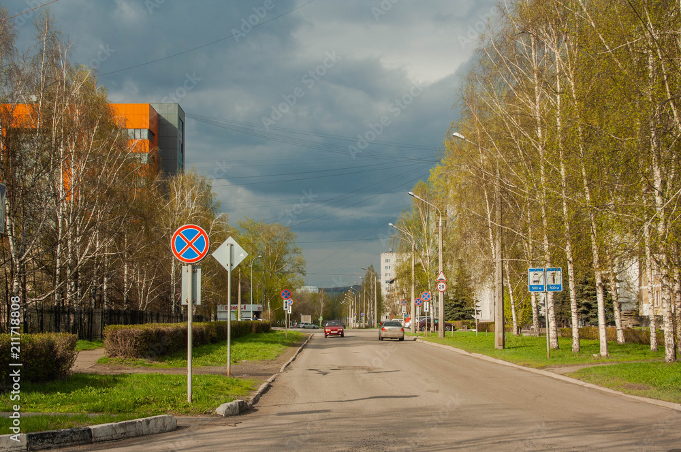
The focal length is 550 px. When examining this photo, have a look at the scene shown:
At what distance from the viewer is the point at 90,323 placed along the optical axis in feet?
92.6

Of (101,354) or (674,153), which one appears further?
(101,354)

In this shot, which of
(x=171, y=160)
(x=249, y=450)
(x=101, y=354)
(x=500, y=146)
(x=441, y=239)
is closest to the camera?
(x=249, y=450)

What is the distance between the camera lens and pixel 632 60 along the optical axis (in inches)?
569

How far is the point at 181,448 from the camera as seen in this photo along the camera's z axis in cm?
642

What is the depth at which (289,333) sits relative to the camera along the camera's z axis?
5034cm

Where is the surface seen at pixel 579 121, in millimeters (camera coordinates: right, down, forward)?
(5919, -2585, 13688)

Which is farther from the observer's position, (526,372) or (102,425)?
(526,372)

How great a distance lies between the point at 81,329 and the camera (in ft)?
89.1

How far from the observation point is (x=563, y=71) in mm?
19703

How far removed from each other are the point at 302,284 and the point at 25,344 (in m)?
65.9

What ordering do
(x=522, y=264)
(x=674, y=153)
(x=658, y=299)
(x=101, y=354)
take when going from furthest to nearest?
1. (x=658, y=299)
2. (x=522, y=264)
3. (x=101, y=354)
4. (x=674, y=153)

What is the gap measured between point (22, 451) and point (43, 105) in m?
20.0

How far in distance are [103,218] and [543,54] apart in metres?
21.1

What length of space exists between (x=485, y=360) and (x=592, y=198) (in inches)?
319

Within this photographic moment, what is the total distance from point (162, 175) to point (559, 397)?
3713 centimetres

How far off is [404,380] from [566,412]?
17.4 feet

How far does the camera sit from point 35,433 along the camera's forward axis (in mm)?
6434

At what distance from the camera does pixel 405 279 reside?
54.2 meters

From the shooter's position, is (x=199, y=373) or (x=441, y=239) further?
(x=441, y=239)

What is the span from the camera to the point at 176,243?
385 inches

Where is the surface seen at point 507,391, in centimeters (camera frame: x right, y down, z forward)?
(356, 354, 1182)

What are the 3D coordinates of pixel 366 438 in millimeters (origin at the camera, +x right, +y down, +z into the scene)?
(324, 2693, 7027)
